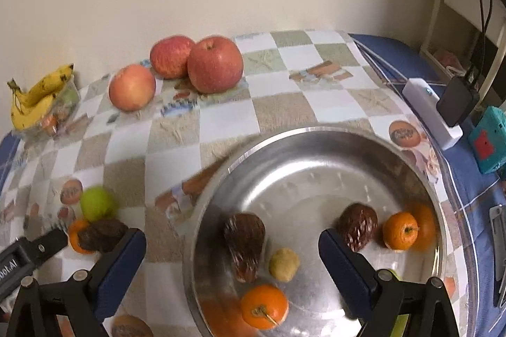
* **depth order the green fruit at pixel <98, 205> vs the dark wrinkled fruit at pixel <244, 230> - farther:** green fruit
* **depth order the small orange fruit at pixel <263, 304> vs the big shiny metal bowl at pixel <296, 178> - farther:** big shiny metal bowl
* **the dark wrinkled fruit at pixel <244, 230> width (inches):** 1.0
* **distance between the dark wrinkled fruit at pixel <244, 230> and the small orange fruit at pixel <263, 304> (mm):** 58
